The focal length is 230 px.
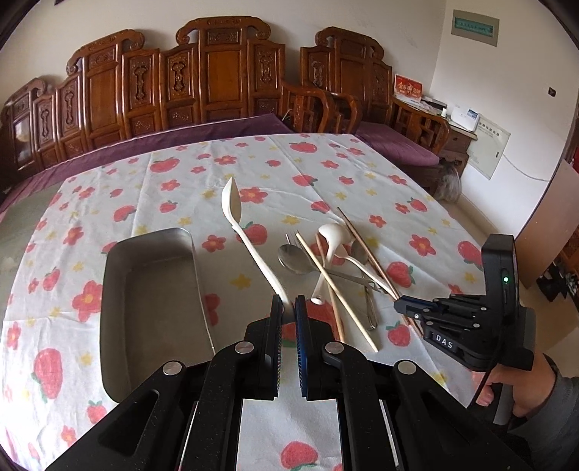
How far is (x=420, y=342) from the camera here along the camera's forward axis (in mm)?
245

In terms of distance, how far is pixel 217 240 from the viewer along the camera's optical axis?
0.344m

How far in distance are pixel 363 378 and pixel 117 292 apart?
29.8 centimetres

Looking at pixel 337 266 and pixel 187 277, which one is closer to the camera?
pixel 187 277

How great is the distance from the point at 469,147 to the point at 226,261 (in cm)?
194.2

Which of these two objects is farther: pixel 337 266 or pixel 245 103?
pixel 245 103

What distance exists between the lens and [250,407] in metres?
0.183

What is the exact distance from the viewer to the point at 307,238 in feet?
1.200

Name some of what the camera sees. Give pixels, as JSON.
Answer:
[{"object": "cream spoon", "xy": [248, 240]}]

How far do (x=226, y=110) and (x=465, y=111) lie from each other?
1708mm

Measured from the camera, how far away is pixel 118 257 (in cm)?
24.9

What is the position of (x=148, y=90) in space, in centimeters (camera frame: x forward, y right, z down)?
(89.3, -74.7, -78.0)

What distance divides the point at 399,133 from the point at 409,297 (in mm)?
1373

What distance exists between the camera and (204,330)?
0.784 ft

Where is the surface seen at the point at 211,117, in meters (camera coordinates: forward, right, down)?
(1.108, -0.426, -0.650)

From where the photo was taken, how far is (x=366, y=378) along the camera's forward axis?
0.061 meters

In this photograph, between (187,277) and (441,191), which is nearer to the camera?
(187,277)

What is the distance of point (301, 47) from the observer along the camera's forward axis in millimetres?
1049
